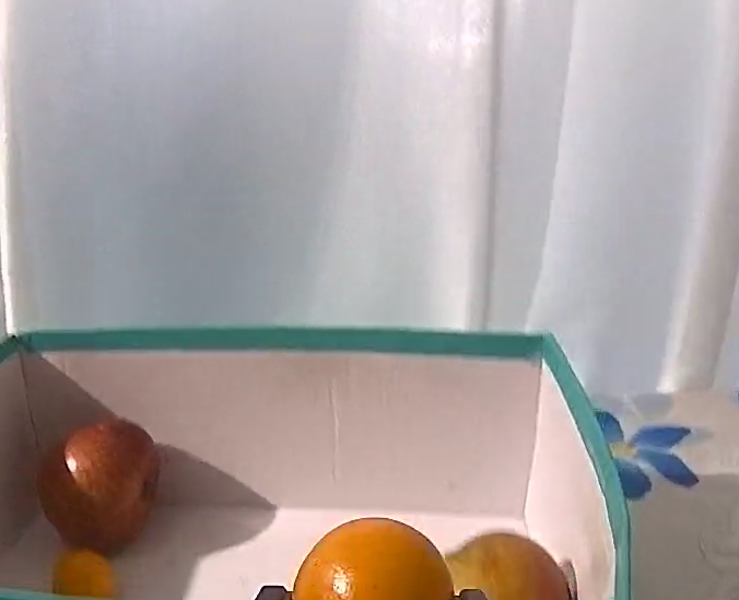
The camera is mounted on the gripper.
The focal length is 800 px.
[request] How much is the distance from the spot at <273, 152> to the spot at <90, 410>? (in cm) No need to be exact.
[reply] 18 centimeters
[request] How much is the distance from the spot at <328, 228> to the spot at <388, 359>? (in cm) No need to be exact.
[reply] 14 centimeters
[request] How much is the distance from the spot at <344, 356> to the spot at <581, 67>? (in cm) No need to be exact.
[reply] 23 centimeters
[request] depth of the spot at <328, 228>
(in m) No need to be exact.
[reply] 0.51 meters
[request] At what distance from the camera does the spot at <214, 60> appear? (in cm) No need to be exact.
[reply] 46 centimeters
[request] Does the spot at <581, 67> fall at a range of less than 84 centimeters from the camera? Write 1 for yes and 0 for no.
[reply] 1
